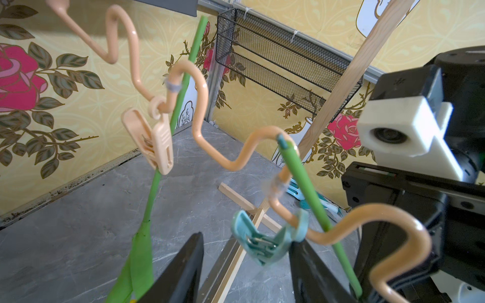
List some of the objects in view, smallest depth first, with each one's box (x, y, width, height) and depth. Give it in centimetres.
1. wooden stand: [212, 0, 202, 303], 21.3 cm
2. black wire mesh basket: [216, 8, 134, 107], 52.1 cm

